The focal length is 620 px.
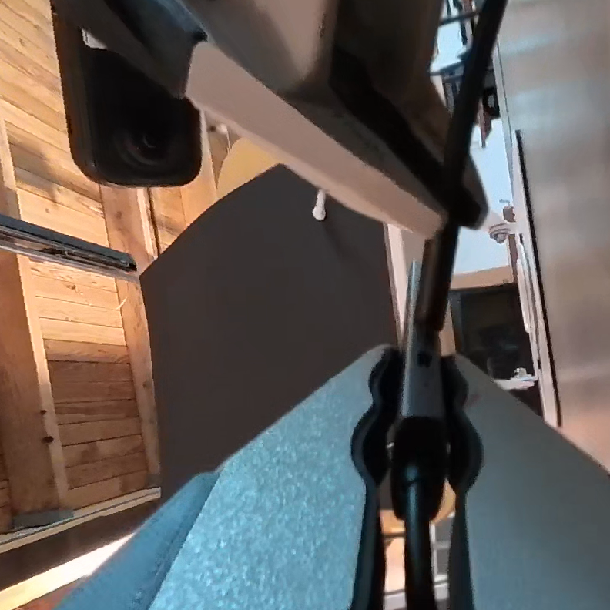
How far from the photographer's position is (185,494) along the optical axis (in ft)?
0.304

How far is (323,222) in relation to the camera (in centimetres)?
49.9

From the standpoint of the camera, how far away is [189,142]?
0.263 metres

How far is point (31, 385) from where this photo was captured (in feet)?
11.621

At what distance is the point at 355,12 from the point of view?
16.1 centimetres
